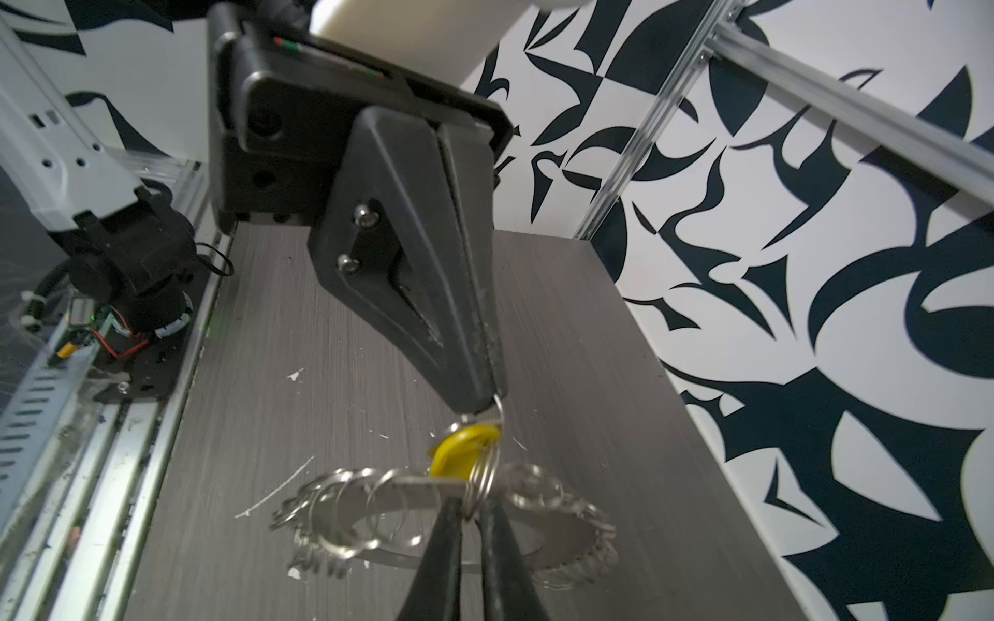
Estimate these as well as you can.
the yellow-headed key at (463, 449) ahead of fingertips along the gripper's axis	16 mm
